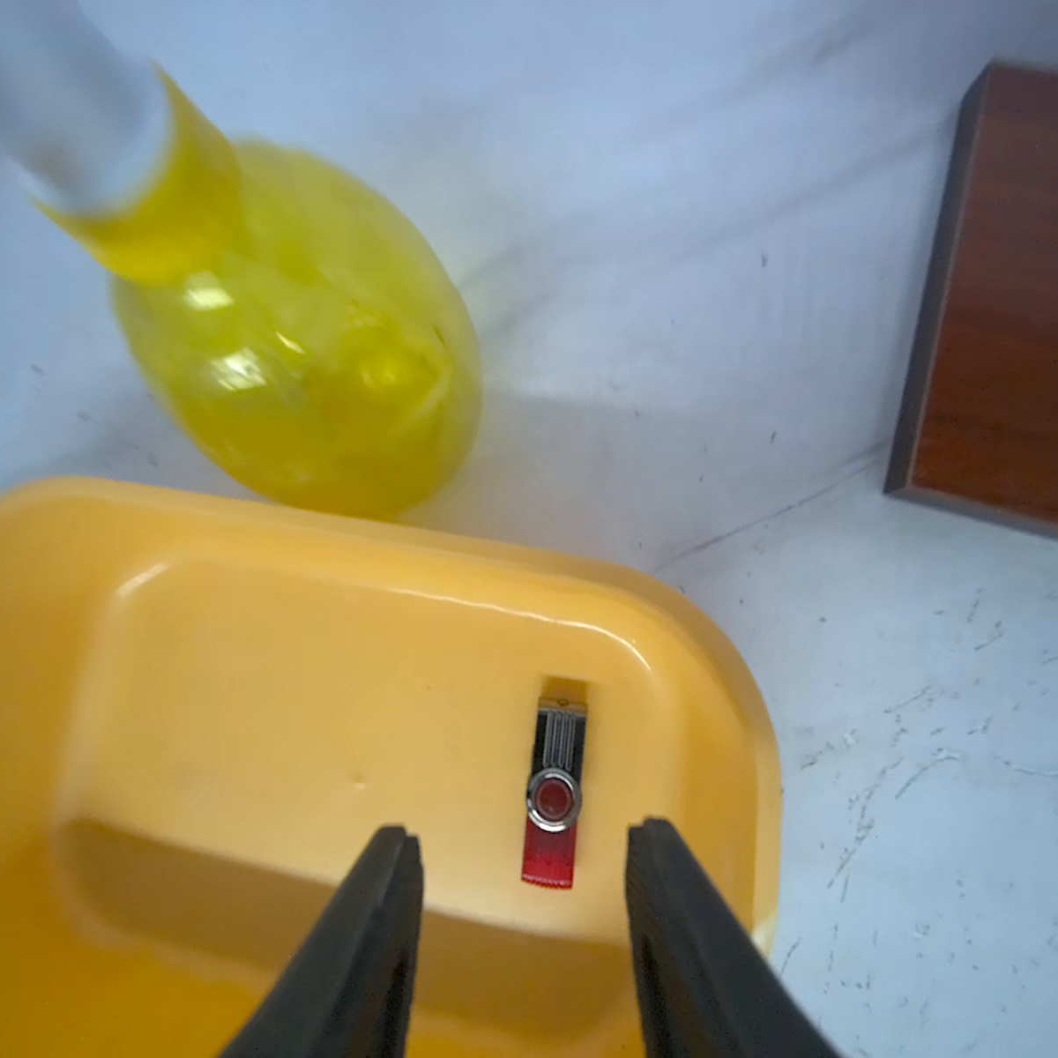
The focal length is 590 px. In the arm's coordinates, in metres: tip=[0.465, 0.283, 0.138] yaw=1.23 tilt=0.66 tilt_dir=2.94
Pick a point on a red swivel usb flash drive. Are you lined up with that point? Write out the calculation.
Red swivel usb flash drive: pixel (555, 793)
Where the gripper would land if lowered vertically: (556, 745)
Gap right in the image ≈ 0.000 m
Gap up in the image ≈ -0.014 m
Image right, in the arm's axes = (cos(yaw), sin(yaw)) = (cos(1.23), sin(1.23)) = (0.334, 0.942)
Image up, in the arm's axes = (-sin(yaw), cos(yaw)) = (-0.942, 0.334)
Move = gap right × image right + gap up × image up = 0.000 × (0.334, 0.942) + (-0.014) × (-0.942, 0.334) = (0.013, -0.005) m
Goal = tip + move = (0.465, 0.283) + (0.013, -0.005) = (0.478, 0.278) m
Length of the move = √(0.013² + (-0.005)²) = 0.014 m
Lined up (within 0.02 m)? 0.014 < 0.02, so yes
